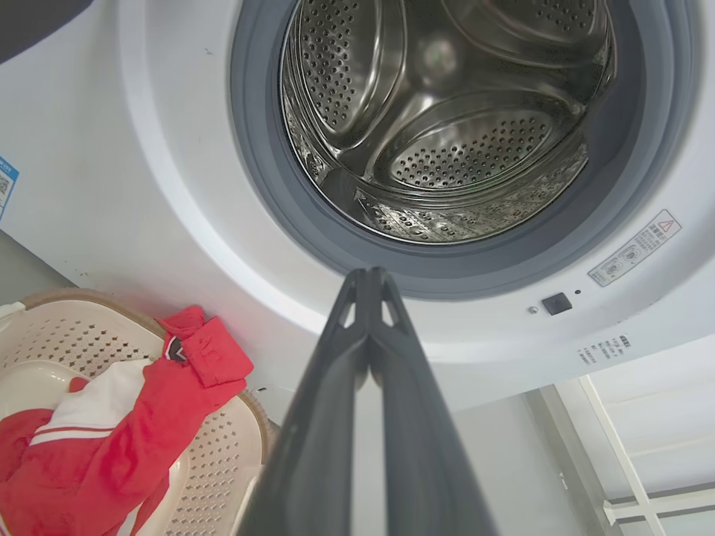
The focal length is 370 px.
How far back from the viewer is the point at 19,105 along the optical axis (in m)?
0.325

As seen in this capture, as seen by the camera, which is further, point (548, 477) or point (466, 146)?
point (548, 477)

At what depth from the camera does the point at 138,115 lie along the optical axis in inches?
12.33

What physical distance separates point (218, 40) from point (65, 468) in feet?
1.309

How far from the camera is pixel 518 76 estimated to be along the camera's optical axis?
1.902 feet

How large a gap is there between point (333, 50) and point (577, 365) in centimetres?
60.3

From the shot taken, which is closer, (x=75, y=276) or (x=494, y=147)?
(x=75, y=276)

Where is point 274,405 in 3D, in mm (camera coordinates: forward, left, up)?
(557, 124, -204)

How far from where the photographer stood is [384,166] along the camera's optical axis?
72.7 centimetres

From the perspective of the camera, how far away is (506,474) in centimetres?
116.9

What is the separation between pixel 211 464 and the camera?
470mm

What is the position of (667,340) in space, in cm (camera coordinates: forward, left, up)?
(34.2, -30.3, -7.2)

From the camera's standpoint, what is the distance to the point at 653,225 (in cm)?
29.5

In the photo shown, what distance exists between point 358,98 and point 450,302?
44.1cm

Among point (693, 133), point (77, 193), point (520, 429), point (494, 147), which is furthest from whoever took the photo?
point (520, 429)

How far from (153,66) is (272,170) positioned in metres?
0.123

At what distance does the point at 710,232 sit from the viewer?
28.0 centimetres

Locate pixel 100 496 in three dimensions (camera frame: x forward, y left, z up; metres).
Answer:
(0.338, 0.233, -0.207)

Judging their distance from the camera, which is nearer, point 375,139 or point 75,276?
point 75,276

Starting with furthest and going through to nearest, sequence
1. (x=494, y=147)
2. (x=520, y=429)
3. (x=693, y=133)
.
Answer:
(x=520, y=429), (x=494, y=147), (x=693, y=133)

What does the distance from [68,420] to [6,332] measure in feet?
0.354

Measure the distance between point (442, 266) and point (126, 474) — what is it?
371 millimetres

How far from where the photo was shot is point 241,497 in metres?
0.411
